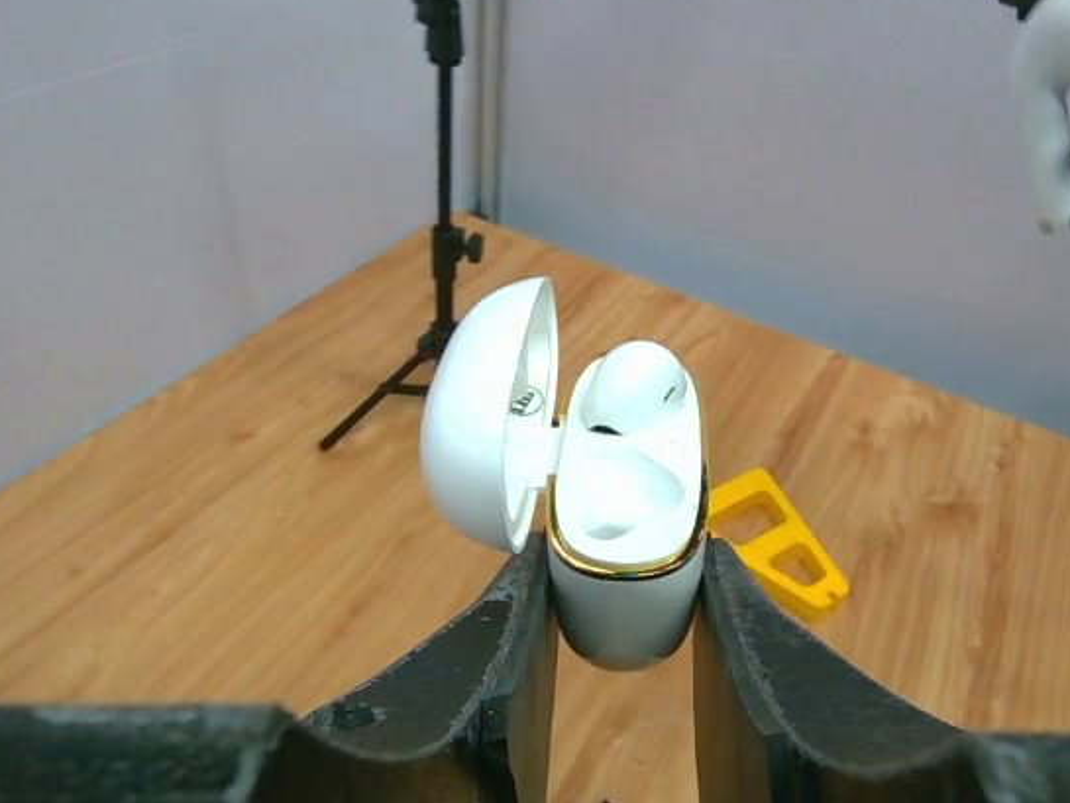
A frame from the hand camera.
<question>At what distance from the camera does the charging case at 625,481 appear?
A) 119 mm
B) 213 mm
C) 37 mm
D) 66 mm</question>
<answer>A</answer>
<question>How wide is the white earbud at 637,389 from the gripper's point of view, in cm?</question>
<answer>1.4 cm</answer>
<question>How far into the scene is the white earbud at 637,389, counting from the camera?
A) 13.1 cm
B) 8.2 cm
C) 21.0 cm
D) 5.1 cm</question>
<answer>A</answer>
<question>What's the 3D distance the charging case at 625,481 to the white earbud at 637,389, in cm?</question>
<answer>1.8 cm</answer>
